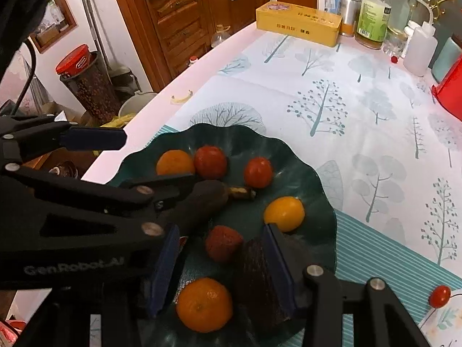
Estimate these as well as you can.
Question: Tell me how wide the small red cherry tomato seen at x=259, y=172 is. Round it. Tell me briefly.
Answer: Around 0.03 m, I'd say.

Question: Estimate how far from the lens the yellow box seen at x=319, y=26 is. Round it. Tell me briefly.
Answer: About 0.34 m from the camera.

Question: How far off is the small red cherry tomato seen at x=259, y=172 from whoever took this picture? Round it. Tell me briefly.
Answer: I'd estimate 0.20 m.

